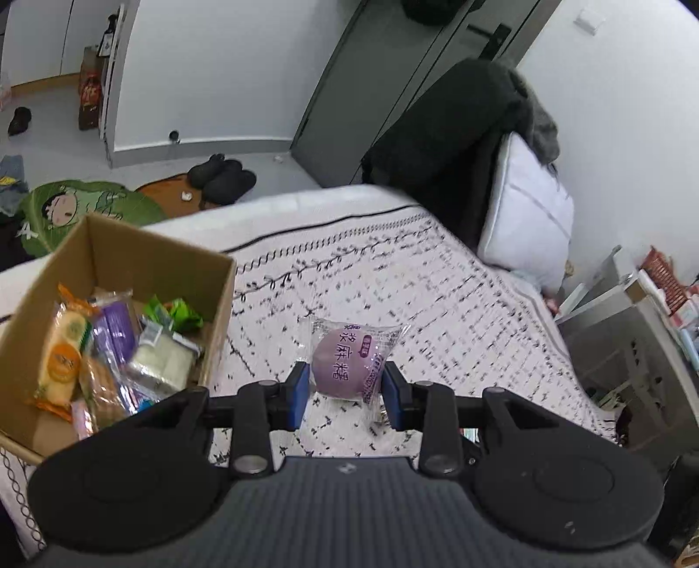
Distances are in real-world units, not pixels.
The distance from pixel column 484, row 36 to pixel column 207, row 500 is 1.262 meters.
Comparing pixel column 484, row 36 and pixel column 207, row 500, the more distant object is pixel column 484, row 36.
The z-distance from the camera to pixel column 340, row 299 is 0.395 meters.
Along the camera's viewing axis, pixel column 599, row 369 is 0.746 meters out.
Pixel column 151, row 157 lies at a distance from pixel column 340, row 299 of about 1.143 meters.
